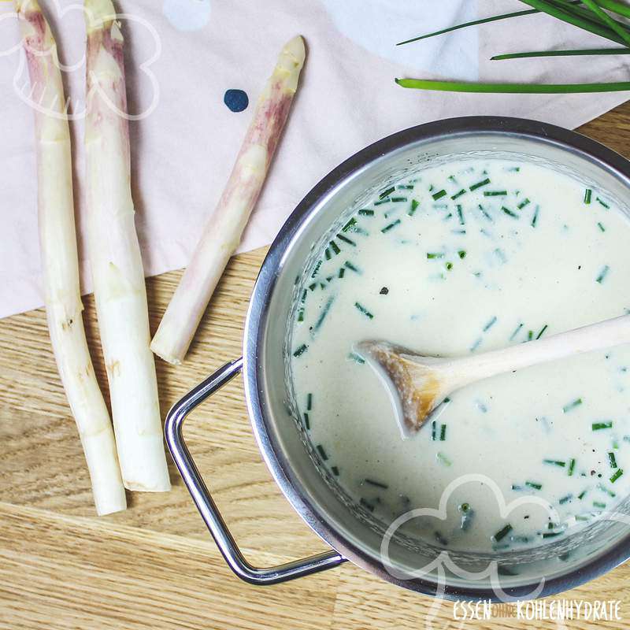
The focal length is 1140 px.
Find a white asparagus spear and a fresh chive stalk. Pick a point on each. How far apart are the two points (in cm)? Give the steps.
White asparagus spear: at (231, 208), depth ~ 52.2 cm
Fresh chive stalk: at (470, 24), depth ~ 50.6 cm
Offset across the image ~ 13.4 cm
Depth offset = 52.2 - 50.6 = 1.6 cm
Distance = sqrt(offset across the image**2 + depth offset**2) = sqrt(13.4**2 + 1.6**2) = 13.5 cm
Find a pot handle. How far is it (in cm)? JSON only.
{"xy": [209, 502], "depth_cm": 49.5}
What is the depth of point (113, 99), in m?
0.528
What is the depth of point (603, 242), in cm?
48.7
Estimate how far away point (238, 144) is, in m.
0.540
